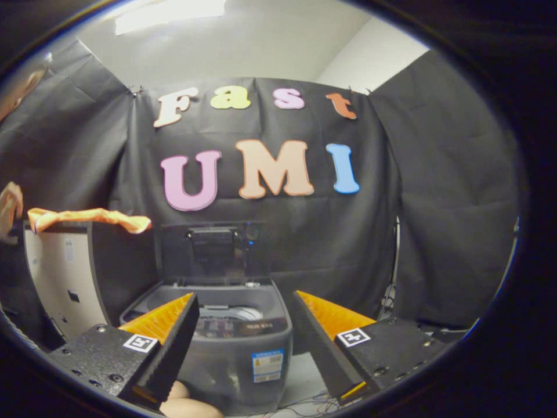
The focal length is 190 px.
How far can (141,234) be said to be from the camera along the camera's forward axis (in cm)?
42.6

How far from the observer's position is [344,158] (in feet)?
2.948

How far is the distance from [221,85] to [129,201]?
3.056 feet

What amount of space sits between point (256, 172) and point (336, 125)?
0.576 metres

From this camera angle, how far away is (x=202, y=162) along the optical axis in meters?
0.774

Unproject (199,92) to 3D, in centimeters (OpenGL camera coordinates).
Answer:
(-41.9, 80.0, -84.7)

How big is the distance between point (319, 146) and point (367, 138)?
372mm

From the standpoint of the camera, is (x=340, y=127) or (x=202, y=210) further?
(x=340, y=127)

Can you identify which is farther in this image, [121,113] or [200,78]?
[200,78]

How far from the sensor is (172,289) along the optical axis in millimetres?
445

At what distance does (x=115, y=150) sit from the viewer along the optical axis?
2.145ft

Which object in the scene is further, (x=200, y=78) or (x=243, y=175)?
(x=200, y=78)

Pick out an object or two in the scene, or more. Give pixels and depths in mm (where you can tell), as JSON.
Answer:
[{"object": "small grey top-loading washing machine", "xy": [242, 355], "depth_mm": 249}, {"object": "tall dark-and-white cabinet", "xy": [68, 278]}, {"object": "orange cloth", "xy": [88, 218]}]

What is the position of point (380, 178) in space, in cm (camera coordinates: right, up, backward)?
(56.6, 19.3, -92.9)

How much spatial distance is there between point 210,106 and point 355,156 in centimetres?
82.9

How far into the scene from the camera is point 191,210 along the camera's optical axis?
765 mm

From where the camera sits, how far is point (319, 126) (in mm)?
909

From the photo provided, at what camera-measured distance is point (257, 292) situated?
480 mm
